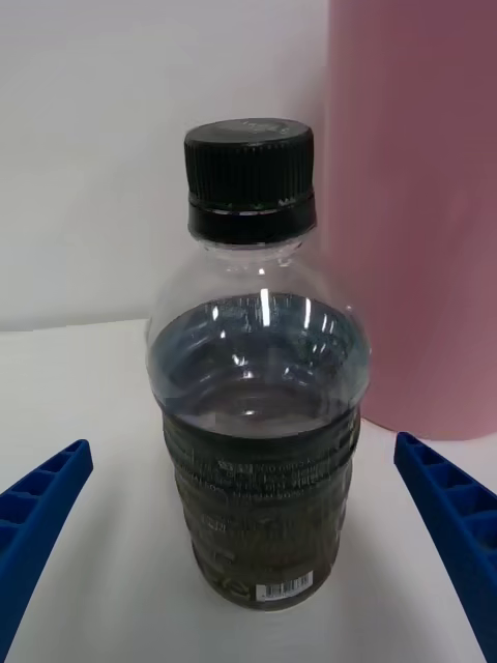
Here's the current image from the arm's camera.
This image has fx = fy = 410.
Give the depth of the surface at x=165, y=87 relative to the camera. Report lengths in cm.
25.9 cm
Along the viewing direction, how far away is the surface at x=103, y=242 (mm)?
315 mm
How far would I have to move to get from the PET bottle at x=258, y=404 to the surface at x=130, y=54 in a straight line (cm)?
25.2 cm
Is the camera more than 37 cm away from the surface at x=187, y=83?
no
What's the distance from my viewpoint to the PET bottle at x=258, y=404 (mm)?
100 mm
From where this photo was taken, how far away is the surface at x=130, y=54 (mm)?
248 mm
